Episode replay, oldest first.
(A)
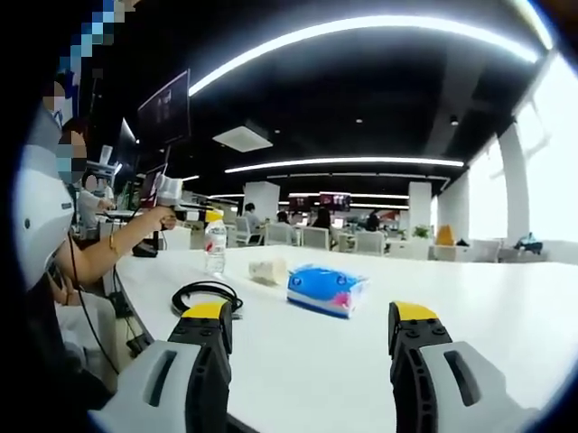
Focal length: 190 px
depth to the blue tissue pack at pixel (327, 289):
1 ft
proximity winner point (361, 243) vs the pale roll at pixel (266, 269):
The pale roll at pixel (266, 269)
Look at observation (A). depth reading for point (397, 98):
8 ft
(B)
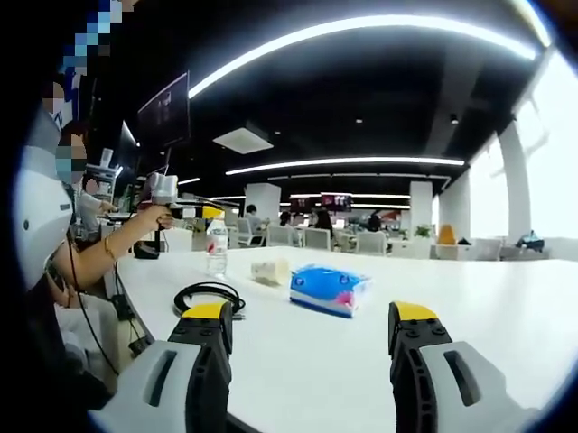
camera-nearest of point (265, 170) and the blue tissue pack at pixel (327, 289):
The blue tissue pack at pixel (327, 289)
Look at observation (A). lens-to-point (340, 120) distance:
11 ft
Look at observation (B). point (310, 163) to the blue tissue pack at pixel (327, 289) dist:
16 ft
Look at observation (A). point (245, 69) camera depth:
7 ft
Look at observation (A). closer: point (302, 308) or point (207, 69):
Point (302, 308)
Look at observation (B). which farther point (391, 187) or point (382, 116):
Point (391, 187)
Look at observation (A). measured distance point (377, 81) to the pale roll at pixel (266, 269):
10 ft
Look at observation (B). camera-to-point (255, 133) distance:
12 ft
